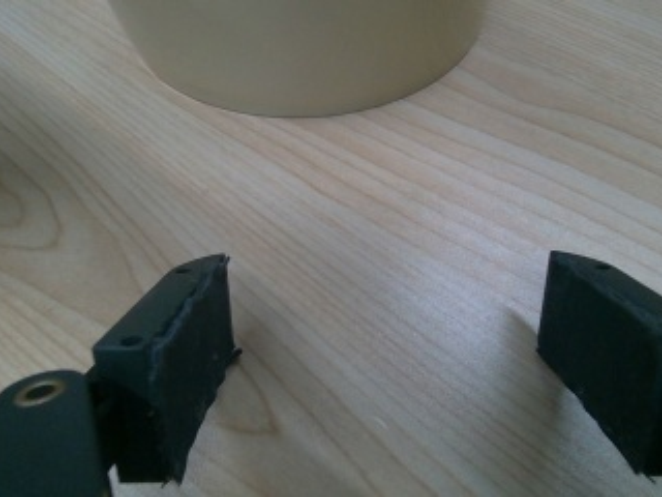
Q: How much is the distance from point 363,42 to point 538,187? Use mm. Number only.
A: 63
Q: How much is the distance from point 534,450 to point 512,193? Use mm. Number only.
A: 66
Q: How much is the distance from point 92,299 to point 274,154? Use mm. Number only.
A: 62
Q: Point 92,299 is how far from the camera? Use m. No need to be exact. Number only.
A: 0.11
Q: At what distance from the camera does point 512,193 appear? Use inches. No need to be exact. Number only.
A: 5
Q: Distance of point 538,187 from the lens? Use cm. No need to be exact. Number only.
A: 12
